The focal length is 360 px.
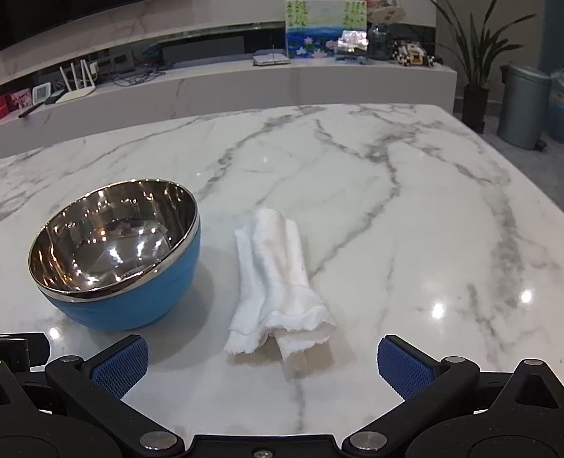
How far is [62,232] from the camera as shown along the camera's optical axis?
0.234m

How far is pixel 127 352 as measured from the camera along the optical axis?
0.103 meters

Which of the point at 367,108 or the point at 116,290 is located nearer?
the point at 116,290

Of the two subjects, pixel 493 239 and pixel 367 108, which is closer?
pixel 493 239

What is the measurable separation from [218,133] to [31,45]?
1613mm

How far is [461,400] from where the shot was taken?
0.072 metres

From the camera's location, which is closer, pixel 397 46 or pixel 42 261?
pixel 42 261

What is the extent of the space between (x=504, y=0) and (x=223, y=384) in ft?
6.999

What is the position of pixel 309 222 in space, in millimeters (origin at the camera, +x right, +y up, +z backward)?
(25, 6, -326)

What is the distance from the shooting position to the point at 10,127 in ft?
4.323

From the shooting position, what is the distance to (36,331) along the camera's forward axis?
22.9cm

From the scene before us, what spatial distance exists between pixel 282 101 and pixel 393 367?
1.436m

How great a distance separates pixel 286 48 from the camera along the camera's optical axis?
148.7 centimetres

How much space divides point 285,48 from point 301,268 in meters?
1.559

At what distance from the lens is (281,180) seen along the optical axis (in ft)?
1.282

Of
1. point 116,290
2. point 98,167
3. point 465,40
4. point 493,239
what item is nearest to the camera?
point 116,290

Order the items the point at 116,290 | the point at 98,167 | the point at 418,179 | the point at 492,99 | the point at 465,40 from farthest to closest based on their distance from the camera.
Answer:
the point at 492,99, the point at 465,40, the point at 98,167, the point at 418,179, the point at 116,290

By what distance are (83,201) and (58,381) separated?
214mm

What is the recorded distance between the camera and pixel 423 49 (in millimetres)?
1406

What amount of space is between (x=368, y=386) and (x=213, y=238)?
186mm

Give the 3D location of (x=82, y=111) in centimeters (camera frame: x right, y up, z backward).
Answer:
(-86.5, 53.4, -134.7)

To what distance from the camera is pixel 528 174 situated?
1222 millimetres

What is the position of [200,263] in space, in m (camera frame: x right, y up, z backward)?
(-0.067, -0.028, -0.288)
